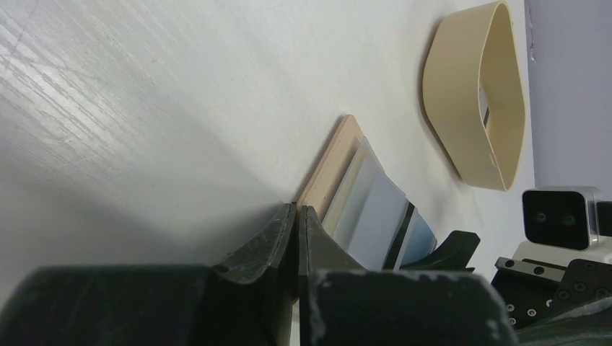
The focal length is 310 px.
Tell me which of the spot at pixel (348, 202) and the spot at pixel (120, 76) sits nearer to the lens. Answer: The spot at pixel (120, 76)
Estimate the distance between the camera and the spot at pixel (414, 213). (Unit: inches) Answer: 8.9 inches
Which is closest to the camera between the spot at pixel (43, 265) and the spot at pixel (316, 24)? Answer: The spot at pixel (43, 265)
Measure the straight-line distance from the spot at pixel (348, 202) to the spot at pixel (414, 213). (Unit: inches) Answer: 3.0 inches
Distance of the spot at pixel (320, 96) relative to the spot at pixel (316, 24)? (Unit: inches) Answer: 1.3 inches
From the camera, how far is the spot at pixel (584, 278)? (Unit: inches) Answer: 7.2 inches
